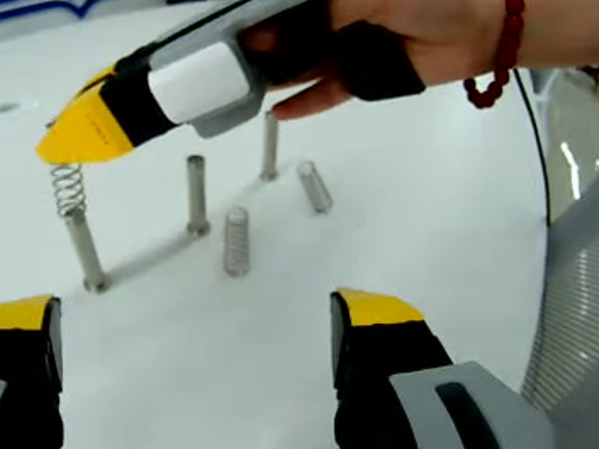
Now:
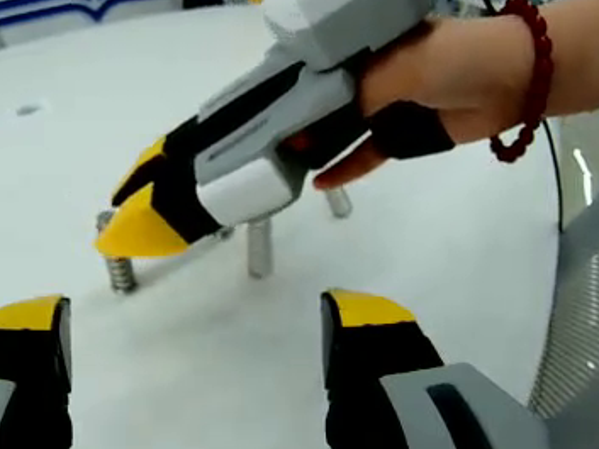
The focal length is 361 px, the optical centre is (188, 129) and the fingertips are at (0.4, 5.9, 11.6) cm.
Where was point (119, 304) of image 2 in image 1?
[98, 300]
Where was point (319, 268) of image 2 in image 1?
[301, 262]
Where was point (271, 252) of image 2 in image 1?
[250, 247]
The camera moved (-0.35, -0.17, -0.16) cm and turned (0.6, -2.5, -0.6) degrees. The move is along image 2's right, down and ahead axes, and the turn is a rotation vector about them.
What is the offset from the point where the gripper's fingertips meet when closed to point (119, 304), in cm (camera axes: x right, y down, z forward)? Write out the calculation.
In image 1: (98, 300)
Lens distortion: too large to triangulate
Depth ≈ 19.5 cm
Right of the camera ≈ -4.1 cm
Down from the camera ≈ 10.5 cm
Offset = (right, down, depth) - fingertips = (-4.1, 10.5, 19.5) - (0.4, 5.9, 11.6) = (-4.5, 4.6, 7.9) cm
Would the fingertips close on that exact spot? no
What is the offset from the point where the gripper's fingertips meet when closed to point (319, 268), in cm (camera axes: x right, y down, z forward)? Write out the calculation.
In image 1: (301, 262)
Lens distortion: too large to triangulate
Depth ≈ 21.1 cm
Right of the camera ≈ 8.5 cm
Down from the camera ≈ 9.1 cm
Offset = (right, down, depth) - fingertips = (8.5, 9.1, 21.1) - (0.4, 5.9, 11.6) = (8.1, 3.2, 9.5) cm
Would the fingertips close on that exact spot? no
